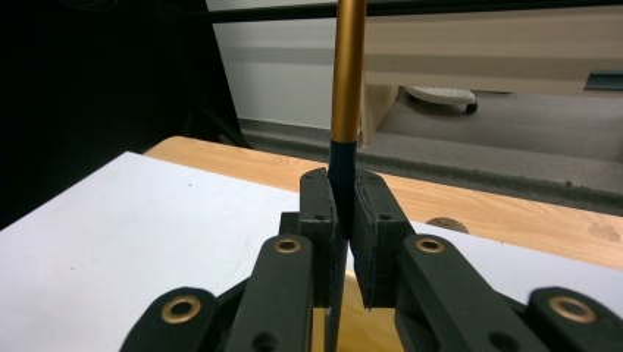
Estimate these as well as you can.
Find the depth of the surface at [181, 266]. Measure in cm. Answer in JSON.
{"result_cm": 34.4}
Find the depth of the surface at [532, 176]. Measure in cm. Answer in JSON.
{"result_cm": 121.4}
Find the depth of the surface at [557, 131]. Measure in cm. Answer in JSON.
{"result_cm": 141.2}
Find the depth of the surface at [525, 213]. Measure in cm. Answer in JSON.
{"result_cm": 35.5}
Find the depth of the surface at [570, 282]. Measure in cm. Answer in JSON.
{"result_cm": 26.7}
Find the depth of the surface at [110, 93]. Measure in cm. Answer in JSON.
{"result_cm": 113.6}
